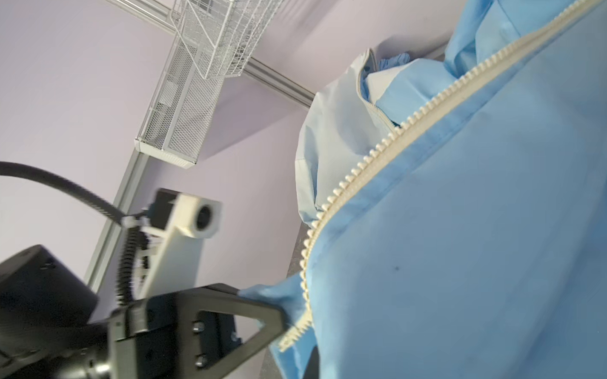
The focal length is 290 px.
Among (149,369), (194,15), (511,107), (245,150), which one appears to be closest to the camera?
(511,107)

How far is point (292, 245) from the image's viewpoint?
2.546 ft

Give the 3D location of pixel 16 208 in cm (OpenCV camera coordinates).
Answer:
(-52.3, 3.4, 58.6)

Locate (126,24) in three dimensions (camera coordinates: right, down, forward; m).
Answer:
(-0.371, -0.329, 0.662)

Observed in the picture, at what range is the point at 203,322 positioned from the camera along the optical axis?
8.57 inches

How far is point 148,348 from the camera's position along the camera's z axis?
0.665ft

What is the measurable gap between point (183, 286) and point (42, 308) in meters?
0.089

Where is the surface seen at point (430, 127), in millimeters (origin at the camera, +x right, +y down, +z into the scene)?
(50, -23, 107)

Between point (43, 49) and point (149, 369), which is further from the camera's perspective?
point (43, 49)

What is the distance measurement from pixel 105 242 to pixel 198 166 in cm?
22.9

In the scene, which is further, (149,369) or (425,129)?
(149,369)

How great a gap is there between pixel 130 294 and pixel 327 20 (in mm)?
512

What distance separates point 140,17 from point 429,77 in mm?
651

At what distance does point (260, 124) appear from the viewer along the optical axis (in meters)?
0.764

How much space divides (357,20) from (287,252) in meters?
0.528

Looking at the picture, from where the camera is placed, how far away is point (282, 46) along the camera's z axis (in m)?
0.650

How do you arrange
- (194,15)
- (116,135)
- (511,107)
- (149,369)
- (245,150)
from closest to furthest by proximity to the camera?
(511,107), (149,369), (194,15), (116,135), (245,150)

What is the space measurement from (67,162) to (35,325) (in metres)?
0.506

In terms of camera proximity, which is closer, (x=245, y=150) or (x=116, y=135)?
(x=116, y=135)

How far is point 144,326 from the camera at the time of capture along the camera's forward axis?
200 millimetres

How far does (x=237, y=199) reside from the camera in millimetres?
735

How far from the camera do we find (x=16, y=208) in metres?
0.586

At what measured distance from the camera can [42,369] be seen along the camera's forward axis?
0.748 ft
